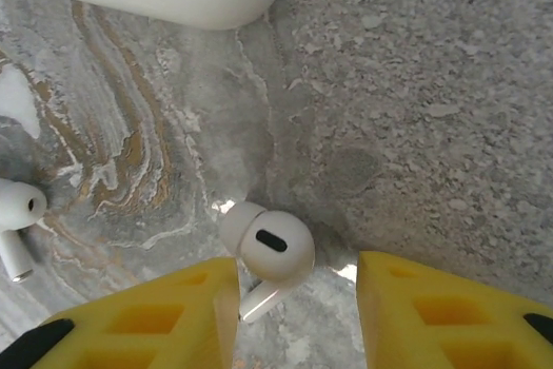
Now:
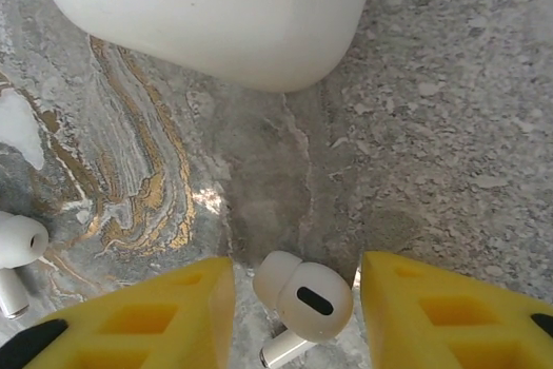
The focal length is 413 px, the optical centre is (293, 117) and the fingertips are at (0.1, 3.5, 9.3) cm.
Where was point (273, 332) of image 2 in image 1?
[251, 286]
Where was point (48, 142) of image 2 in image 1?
[43, 111]
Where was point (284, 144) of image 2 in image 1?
[245, 91]
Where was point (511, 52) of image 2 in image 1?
out of view
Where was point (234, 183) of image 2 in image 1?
[203, 135]
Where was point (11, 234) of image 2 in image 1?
[11, 198]
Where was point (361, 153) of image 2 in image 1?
[316, 92]
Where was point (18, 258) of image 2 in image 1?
[18, 220]
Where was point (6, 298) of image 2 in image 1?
[11, 261]
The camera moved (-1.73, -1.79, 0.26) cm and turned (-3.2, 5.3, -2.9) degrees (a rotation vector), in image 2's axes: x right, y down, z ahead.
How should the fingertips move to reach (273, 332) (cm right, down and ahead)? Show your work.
Match in image 1: (251, 286)
Lens distortion: small
Without the rotation = (251, 286) rotated by (3.2, -5.3, 2.9) degrees = (205, 259)
Disparity in y = 259 − 332 = -73 px
Pixels from centre = 259 − 117 = 142 px
Depth = (focal length × move down − pixels from centre × move ahead) / disparity = (413 × (-1.79) − 142 × 0.26) / (-73) = (-739.27 − 36.92) / (-73) = -776.19 / (-73) = 10.6 cm
Right of the camera = (x − centre x) × depth / focal length = (273 − 293) × 10.6 / 413 = -0.5 cm
Down from the camera = (y − centre y) × depth / focal length = (332 − 117) × 10.6 / 413 = 5.5 cm
From the fingertips = (right, down, depth) − fingertips = (-0.5, 5.5, 10.6) − (0.1, 3.5, 9.3) = (-0.6, 2.0, 1.3) cm
Between the fingers? no
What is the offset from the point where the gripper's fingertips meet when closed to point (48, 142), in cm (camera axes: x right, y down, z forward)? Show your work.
Match in image 1: (43, 111)
Lens distortion: small
Without the rotation = (43, 111) rotated by (3.2, -5.3, 2.9) degrees = (-12, 72)
Disparity in y = 72 − 142 = -70 px
Pixels from centre = 72 − 117 = -45 px
Depth = (focal length × move down − pixels from centre × move ahead) / disparity = (413 × (-1.79) − (-45) × 0.26) / (-70) = (-739.27 − (-11.7)) / (-70) = -727.57 / (-70) = 10.4 cm
Right of the camera = (x − centre x) × depth / focal length = (48 − 293) × 10.4 / 413 = -6.2 cm
Down from the camera = (y − centre y) × depth / focal length = (142 − 117) × 10.4 / 413 = 0.6 cm
From the fingertips = (right, down, depth) − fingertips = (-6.2, 0.6, 10.4) − (0.1, 3.5, 9.3) = (-6.3, -2.9, 1.1) cm
Between the fingers? no
